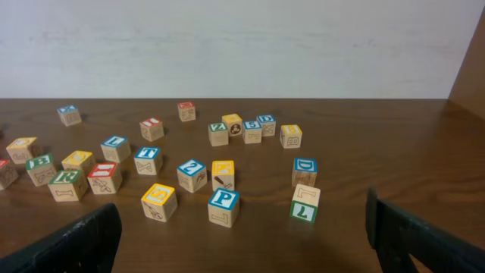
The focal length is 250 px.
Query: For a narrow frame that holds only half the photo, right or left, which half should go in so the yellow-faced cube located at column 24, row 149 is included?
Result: Left
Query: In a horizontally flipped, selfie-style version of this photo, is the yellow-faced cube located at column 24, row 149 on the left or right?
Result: Right
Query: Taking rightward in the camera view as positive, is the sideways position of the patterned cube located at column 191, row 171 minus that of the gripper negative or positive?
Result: Negative
